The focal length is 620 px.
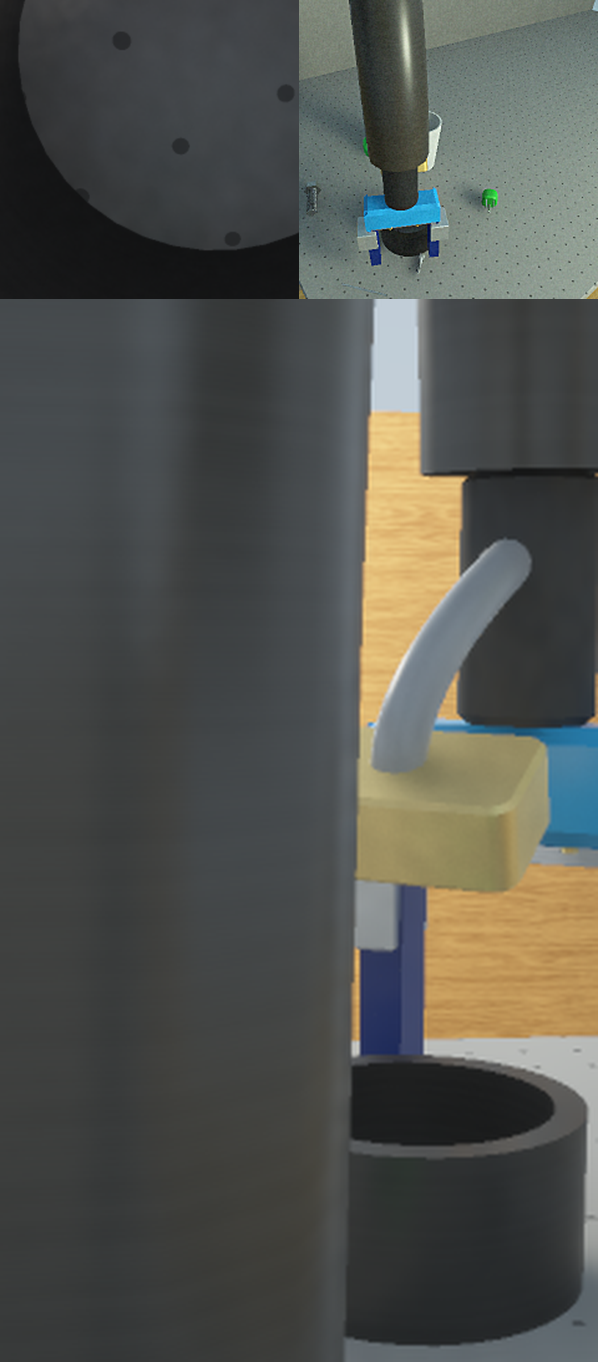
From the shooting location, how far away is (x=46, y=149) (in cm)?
12.6

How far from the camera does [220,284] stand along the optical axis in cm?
11.6

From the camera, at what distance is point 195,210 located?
128 mm

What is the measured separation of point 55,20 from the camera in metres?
0.119

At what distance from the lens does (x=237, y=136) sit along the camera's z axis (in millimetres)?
122

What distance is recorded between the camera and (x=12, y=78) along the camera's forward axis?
117 mm
